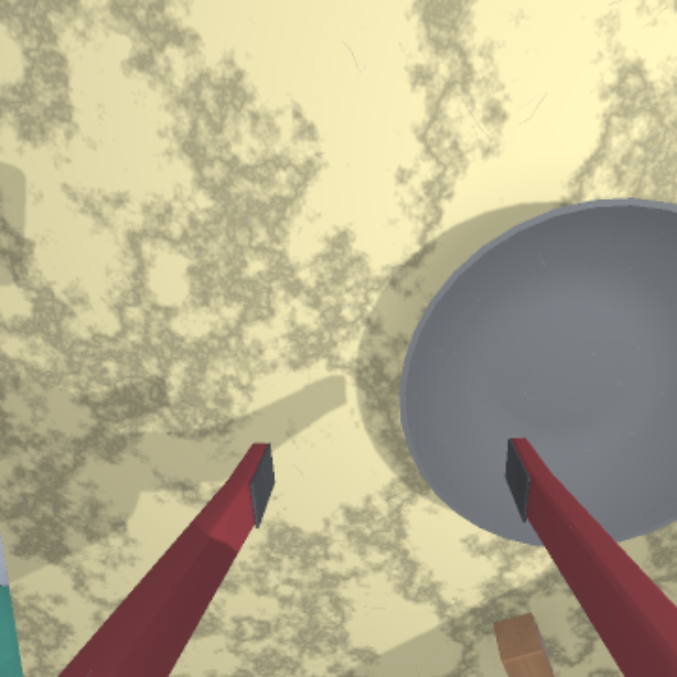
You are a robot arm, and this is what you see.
**Question:** Figure out the three-component gripper-frame offset to the block located at (521, 647).
(A) 8.9 cm to the right, 21.1 cm down, 8.9 cm forward
(B) 8.9 cm to the right, 21.1 cm up, 8.9 cm forward
(C) 8.9 cm to the left, 21.1 cm down, 8.9 cm forward
(D) 8.9 cm to the left, 21.1 cm up, 8.9 cm forward
**Answer:** A

**Question:** How much lateral travel brings the tool tip in line with the bowl located at (598, 365)?
(A) 11.7 cm to the right
(B) 11.7 cm to the left
**Answer:** A

**Question:** Give the distance from the end effector fingertips to the point at (640, 40).
(A) 12.1 cm
(B) 21.2 cm
**Answer:** B

**Question:** how much further does the gripper need to advance to be level with the bowl located at (598, 365)
(A) 10.6 cm
(B) 6.4 cm
**Answer:** A

